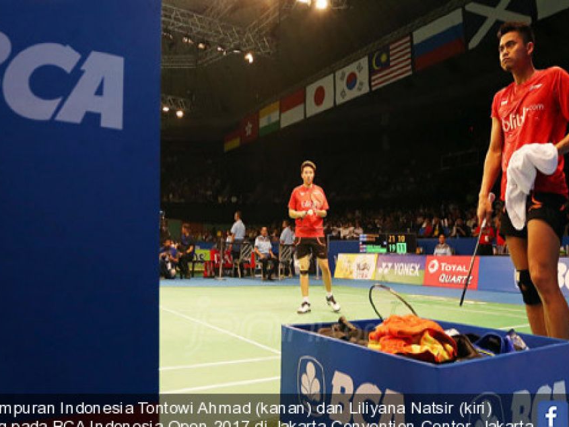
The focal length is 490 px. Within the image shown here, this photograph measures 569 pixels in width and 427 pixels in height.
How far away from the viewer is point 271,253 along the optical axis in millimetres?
15205

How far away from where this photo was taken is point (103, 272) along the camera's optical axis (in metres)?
1.46

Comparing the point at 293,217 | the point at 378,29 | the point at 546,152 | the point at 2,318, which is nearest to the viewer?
the point at 2,318

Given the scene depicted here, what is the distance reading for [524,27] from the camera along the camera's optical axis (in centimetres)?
287

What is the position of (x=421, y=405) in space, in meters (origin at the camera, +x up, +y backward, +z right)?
(-0.62, -1.58, 0.44)

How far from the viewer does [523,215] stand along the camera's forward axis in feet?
8.78

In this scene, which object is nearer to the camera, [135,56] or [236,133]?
[135,56]

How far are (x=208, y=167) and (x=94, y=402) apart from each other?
31392mm

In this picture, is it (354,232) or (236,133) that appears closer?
(354,232)

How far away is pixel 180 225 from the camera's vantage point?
2982 centimetres

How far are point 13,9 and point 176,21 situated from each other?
1623cm

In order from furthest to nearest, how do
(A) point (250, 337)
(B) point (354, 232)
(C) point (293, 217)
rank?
(B) point (354, 232) > (C) point (293, 217) > (A) point (250, 337)

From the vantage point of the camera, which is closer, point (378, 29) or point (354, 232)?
point (378, 29)

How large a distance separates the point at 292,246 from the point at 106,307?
14.5 m

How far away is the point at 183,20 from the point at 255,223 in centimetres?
1391

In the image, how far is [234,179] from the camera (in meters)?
31.6

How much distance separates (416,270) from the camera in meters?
12.8

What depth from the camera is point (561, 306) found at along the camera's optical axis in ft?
8.26

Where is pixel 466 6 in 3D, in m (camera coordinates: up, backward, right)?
(4.86, -11.45, 4.28)

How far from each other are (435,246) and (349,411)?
1241cm

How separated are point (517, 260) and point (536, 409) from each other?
120 cm

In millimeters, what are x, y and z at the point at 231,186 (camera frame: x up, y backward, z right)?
(1714, -31512, -3385)

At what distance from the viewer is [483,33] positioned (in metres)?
11.0
